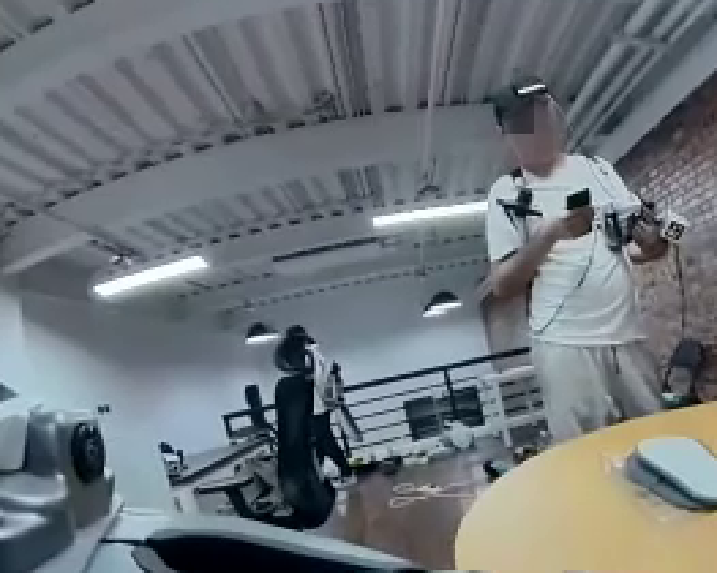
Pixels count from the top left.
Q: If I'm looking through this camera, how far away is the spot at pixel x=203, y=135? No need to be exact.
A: Approx. 11 feet.
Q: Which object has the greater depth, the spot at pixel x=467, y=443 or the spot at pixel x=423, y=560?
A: The spot at pixel x=467, y=443.
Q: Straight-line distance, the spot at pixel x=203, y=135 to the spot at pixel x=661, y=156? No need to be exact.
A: Approx. 11 feet.
